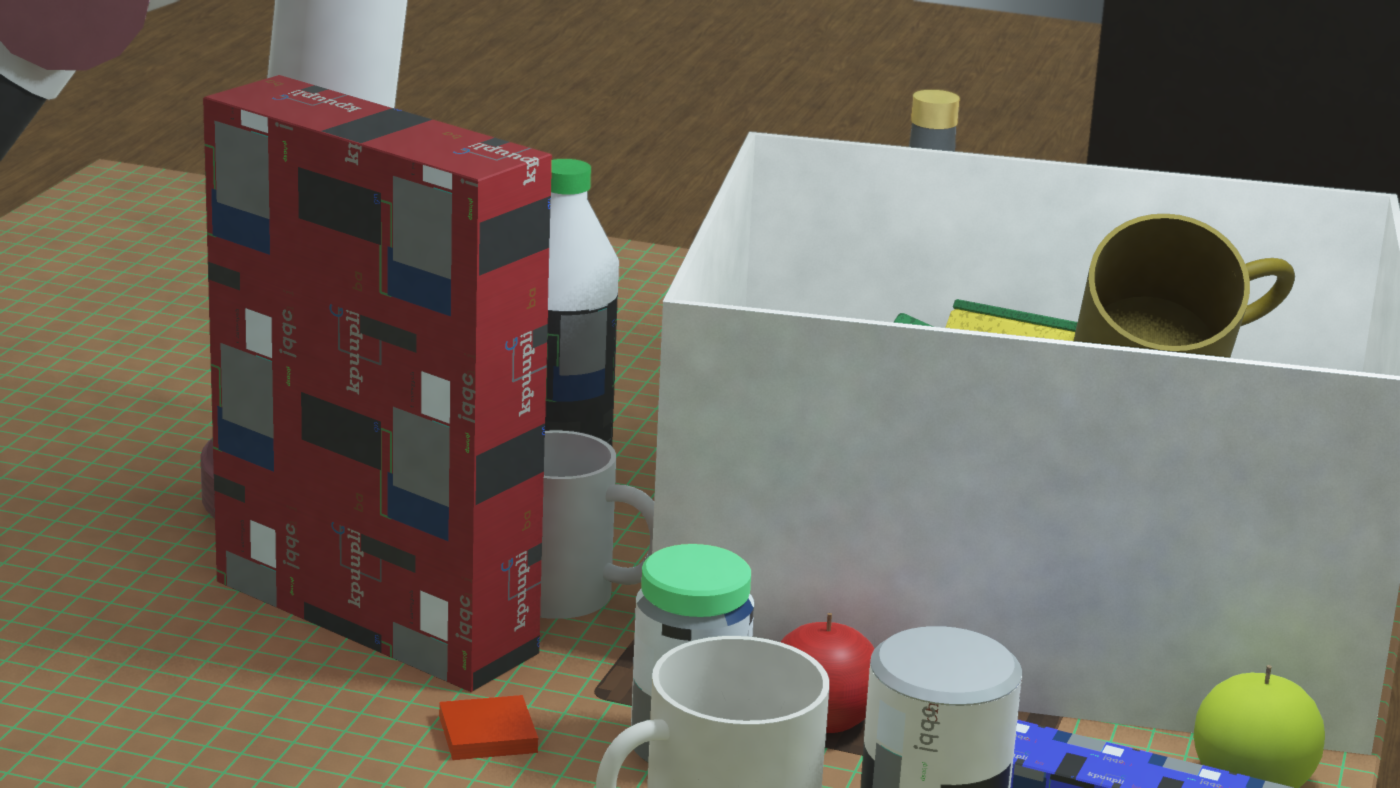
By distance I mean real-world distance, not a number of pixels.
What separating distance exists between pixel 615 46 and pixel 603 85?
27.9 centimetres

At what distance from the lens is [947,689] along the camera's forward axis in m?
1.30

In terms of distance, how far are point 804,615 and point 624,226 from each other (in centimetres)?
324.7

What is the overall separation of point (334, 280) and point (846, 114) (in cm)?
396.1

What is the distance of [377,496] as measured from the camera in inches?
58.92

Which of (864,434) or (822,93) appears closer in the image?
(864,434)

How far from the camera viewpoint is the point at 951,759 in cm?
131.2

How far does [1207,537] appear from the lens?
1448mm

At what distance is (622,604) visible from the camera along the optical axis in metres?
1.60

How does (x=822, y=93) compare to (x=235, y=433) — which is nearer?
(x=235, y=433)

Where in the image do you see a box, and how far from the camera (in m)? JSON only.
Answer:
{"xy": [379, 373], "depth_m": 1.466}

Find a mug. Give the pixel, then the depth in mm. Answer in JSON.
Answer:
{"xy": [1174, 288], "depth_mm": 1545}

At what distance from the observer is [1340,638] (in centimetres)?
145.7

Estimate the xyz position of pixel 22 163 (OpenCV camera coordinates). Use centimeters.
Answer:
(-121.1, -41.2, 488.0)

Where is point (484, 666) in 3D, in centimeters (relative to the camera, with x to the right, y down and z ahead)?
(-11.9, 15.0, 150.2)

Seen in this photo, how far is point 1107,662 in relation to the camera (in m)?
1.49

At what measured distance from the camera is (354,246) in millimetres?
1448

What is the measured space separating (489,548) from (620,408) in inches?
15.66
